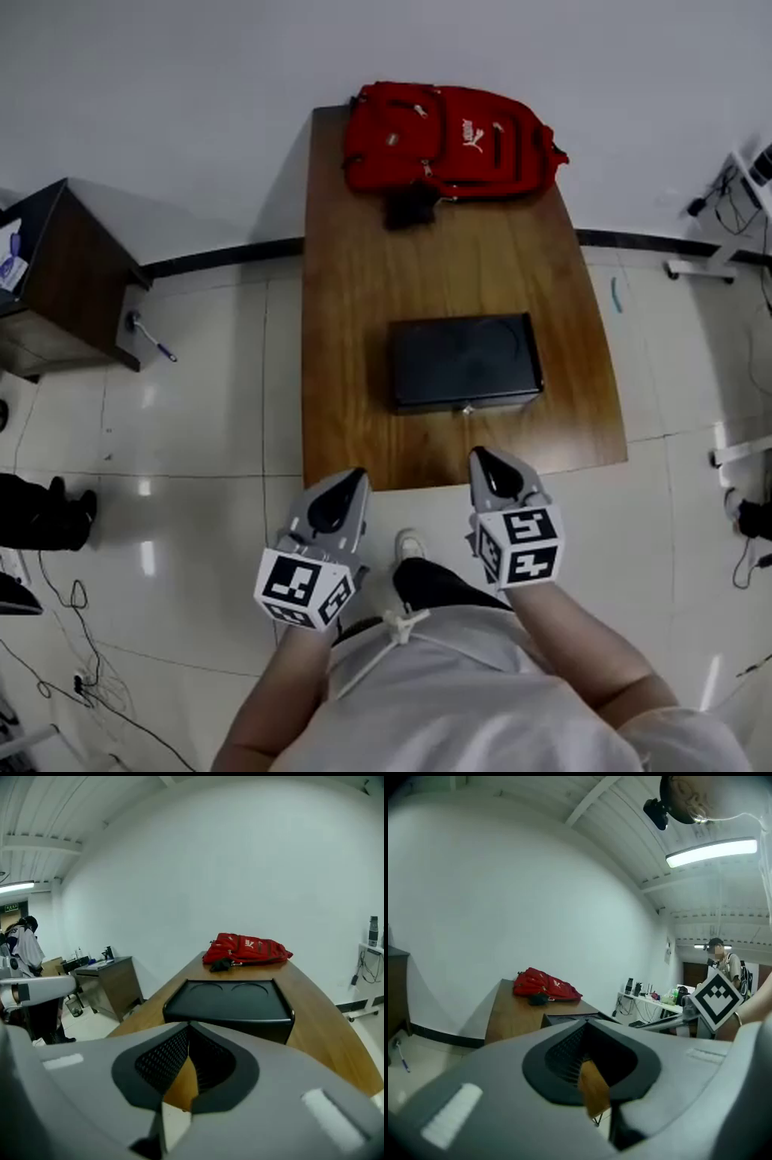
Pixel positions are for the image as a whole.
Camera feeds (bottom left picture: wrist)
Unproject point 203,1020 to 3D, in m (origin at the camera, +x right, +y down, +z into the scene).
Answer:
(0.021, 0.092, 0.203)

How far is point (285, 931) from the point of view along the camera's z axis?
2.503 ft

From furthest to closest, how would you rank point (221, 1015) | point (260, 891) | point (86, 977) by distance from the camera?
point (86, 977) → point (260, 891) → point (221, 1015)

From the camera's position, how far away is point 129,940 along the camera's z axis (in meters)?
1.315

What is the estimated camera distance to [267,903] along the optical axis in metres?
0.745

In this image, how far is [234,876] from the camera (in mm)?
754

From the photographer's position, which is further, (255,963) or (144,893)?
(144,893)

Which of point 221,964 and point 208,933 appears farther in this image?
point 208,933

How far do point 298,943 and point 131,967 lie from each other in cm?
171.8

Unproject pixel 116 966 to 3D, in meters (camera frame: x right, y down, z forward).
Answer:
(-0.830, -0.020, 1.201)

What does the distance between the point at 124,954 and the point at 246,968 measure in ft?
4.721

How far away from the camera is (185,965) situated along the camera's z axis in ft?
3.854

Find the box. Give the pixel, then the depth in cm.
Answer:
[229,1001], 23.6 cm

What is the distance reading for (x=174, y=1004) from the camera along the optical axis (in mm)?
256

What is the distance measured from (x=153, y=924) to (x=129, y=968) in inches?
24.58

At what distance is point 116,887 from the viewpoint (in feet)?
3.693

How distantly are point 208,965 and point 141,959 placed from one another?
95.5 centimetres

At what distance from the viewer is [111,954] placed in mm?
1495
